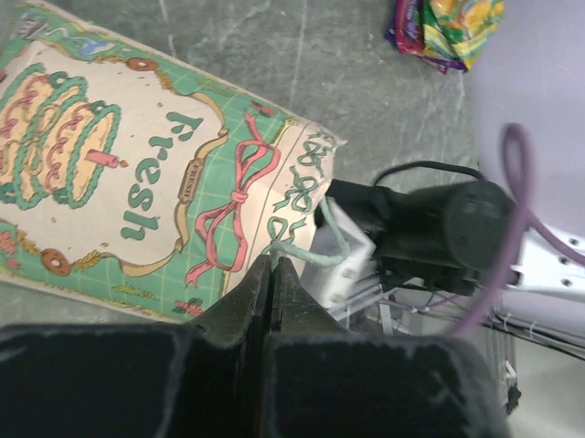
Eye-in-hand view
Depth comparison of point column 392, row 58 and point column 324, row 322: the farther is point column 392, row 58.
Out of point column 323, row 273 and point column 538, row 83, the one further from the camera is point column 538, row 83.
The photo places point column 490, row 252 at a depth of 22 centimetres.
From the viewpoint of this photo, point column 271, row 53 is 47 centimetres away.
